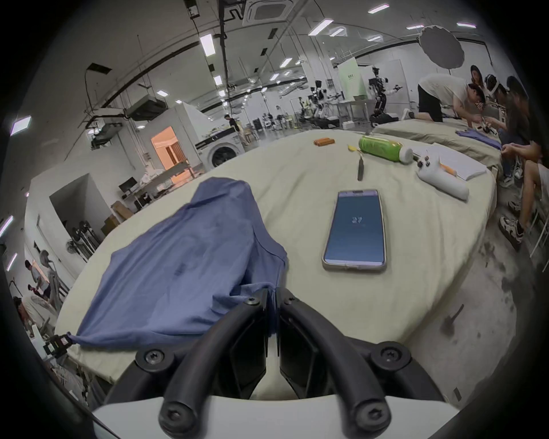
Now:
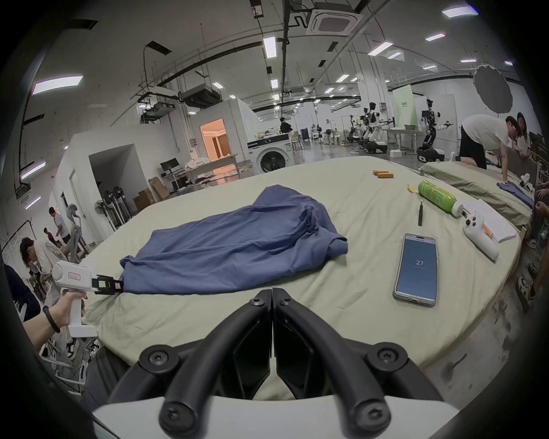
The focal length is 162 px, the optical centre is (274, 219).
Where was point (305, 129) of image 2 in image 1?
[257, 120]
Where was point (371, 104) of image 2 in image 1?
[317, 82]
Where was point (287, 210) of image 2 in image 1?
[220, 199]
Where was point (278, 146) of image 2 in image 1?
[226, 141]
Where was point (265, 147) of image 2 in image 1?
[213, 145]
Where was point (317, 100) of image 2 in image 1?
[264, 89]
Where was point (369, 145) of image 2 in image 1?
[320, 122]
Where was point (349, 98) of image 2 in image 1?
[296, 81]
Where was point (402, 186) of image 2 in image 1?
[342, 148]
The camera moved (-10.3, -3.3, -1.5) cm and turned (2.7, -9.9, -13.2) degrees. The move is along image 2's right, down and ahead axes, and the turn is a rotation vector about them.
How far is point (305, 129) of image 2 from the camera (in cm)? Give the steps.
Match in image 1: (257, 120)
Lens distortion: too large to triangulate
Depth ≈ 722.6 cm
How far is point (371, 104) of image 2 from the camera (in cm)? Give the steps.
Match in image 1: (317, 82)
Lens distortion: too large to triangulate
Depth ≈ 337.5 cm
